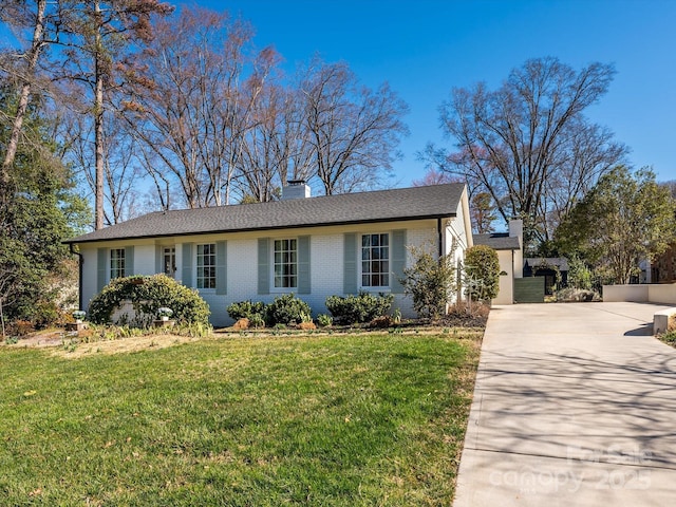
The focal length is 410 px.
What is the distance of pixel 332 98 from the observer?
90.4ft

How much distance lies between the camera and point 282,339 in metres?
8.65

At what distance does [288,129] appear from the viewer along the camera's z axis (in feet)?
91.0

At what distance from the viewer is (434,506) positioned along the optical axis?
2461 mm

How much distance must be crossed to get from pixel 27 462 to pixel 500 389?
4523 mm

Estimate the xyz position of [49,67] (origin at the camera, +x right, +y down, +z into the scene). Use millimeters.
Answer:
(-10706, -6909, 15047)

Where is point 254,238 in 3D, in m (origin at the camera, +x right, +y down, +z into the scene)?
(-2.75, -0.50, 13.27)

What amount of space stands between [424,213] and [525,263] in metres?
22.1

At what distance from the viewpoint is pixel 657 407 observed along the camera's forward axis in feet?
12.9

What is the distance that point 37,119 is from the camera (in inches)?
609

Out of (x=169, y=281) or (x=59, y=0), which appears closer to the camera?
(x=169, y=281)

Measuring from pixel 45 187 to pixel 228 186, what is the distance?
1263 cm

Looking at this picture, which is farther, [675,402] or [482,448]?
[675,402]

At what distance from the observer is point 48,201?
1438 centimetres

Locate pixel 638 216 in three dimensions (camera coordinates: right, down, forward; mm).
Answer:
(13843, -1727, 18703)

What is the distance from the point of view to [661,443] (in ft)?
10.5

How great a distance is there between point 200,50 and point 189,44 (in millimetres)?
609

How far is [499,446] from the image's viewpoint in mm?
3221

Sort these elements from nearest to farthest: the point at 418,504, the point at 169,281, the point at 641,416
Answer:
the point at 418,504, the point at 641,416, the point at 169,281

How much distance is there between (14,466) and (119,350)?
5362 mm

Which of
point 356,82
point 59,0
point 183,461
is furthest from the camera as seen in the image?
point 356,82

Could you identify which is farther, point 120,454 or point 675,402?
point 675,402

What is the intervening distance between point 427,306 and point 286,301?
4.01 m
